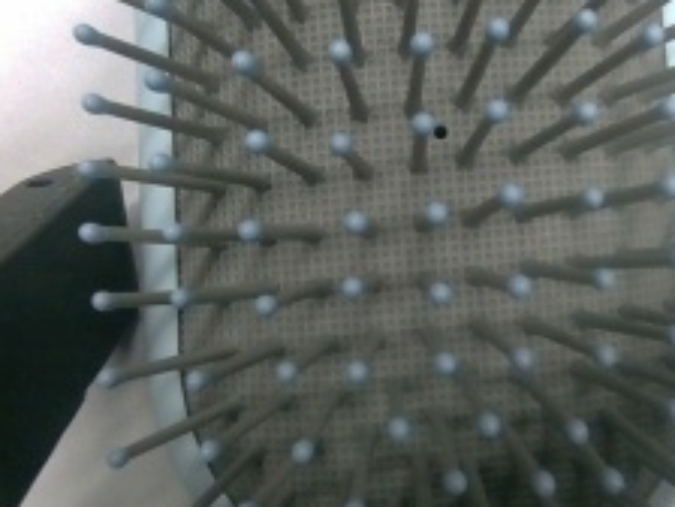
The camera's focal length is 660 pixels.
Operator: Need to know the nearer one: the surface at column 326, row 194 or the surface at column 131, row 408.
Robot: The surface at column 326, row 194.
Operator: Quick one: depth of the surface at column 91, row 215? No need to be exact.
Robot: 3 inches.
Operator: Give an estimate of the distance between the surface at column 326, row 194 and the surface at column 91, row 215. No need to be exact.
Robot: 1 inch.
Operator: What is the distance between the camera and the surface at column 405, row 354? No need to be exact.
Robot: 3 inches.
